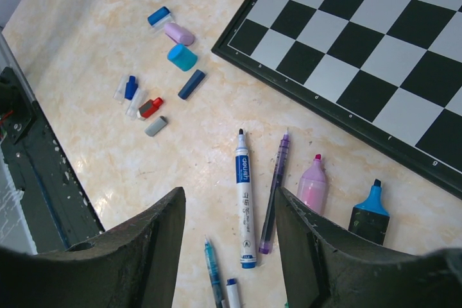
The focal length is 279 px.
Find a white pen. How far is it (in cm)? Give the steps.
Position in the image: (243, 193)
Endpoints: (241, 129), (249, 268)
Span in the image = sqrt((249 - 241)^2 + (268 - 129)^2) = 139 px
Physical span: about 13.8 cm
Depth = focal length * physical span / span in the image = 279 * 13.8 / 139 = 27.7 cm
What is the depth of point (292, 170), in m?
0.270
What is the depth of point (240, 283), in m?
0.270
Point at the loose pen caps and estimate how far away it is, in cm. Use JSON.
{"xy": [152, 106], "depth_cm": 35.9}
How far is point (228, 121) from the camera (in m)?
0.315
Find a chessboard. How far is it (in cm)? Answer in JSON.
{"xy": [414, 77], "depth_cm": 21.8}
